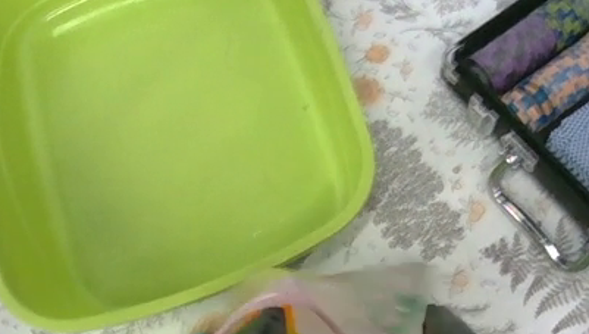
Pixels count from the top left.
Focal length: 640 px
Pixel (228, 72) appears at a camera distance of 57 centimetres.
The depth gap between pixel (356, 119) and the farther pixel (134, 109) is 12 centimetres.
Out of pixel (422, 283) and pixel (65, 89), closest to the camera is pixel (422, 283).
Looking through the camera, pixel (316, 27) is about 49 centimetres away.
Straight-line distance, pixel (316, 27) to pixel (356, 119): 8 centimetres.
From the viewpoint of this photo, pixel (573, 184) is 45 centimetres away.
